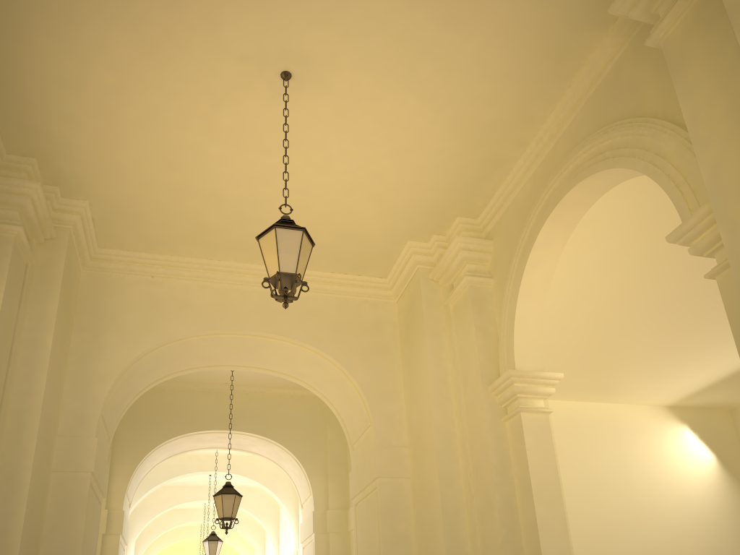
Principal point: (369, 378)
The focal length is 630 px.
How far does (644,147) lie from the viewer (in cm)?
529

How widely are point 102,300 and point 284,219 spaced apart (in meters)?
4.24

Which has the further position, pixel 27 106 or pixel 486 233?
pixel 486 233

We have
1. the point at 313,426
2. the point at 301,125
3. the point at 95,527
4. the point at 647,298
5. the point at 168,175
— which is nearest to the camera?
the point at 301,125

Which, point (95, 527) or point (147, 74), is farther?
point (95, 527)

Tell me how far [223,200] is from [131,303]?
6.62 ft

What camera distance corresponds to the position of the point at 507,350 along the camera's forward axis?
741cm

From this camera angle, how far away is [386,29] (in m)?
5.68

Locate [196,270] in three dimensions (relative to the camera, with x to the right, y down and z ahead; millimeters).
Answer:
(-2432, -1515, 8894)

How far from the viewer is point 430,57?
19.6ft

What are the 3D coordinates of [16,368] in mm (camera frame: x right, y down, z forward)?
(-3810, -111, 6816)

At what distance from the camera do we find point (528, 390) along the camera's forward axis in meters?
7.09

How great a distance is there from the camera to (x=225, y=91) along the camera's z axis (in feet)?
20.4

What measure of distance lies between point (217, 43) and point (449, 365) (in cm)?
456

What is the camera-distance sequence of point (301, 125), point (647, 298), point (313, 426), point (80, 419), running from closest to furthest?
point (301, 125) → point (80, 419) → point (647, 298) → point (313, 426)

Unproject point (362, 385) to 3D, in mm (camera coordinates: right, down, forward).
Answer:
(-108, 101, 9015)

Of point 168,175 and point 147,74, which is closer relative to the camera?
point 147,74

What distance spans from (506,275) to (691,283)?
455cm

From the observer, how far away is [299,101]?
6380 millimetres

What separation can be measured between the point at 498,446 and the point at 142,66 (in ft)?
17.4

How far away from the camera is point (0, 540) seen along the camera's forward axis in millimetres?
6179

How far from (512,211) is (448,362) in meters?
2.06

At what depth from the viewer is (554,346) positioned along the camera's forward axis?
40.8 ft
